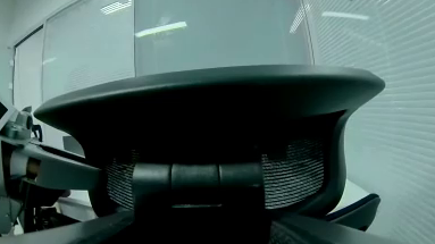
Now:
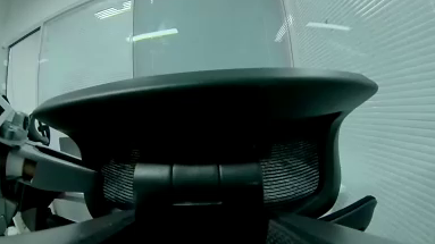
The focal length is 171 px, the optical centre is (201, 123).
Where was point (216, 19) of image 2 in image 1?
[224, 8]
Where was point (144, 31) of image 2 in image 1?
[151, 25]
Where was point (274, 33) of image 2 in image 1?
[288, 23]
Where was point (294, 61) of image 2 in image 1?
[311, 54]
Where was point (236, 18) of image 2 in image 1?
[247, 6]
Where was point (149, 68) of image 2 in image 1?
[152, 63]
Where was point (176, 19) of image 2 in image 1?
[183, 11]
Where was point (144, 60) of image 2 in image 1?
[147, 55]
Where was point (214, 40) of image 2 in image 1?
[222, 30]
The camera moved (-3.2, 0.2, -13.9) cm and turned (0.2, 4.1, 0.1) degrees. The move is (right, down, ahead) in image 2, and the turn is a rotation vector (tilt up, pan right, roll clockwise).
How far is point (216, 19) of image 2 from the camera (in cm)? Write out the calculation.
In image 1: (224, 8)
Lens distortion: too large to triangulate
Estimated depth ≈ 127.7 cm
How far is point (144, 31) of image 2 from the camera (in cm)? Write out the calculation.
In image 1: (151, 25)
Lens distortion: too large to triangulate
Estimated depth ≈ 135.6 cm
